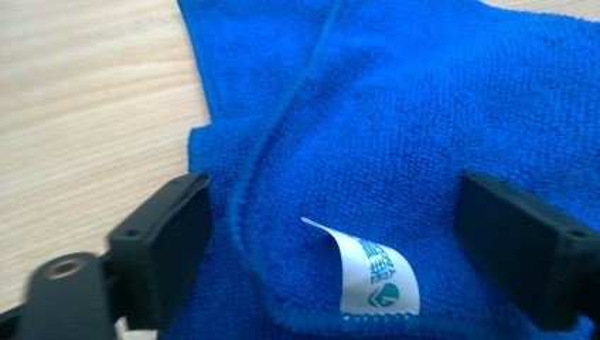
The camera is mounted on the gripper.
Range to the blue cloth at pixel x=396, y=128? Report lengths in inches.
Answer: 4.0 inches
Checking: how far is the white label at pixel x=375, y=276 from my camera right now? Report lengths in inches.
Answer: 3.3 inches
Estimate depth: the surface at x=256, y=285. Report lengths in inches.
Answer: 3.4 inches
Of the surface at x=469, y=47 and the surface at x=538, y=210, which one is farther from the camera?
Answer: The surface at x=469, y=47
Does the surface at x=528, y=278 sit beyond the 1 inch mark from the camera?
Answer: Yes
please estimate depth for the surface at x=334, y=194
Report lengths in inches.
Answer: 3.8 inches
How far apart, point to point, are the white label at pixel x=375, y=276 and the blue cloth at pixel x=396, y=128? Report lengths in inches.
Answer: 1.9 inches
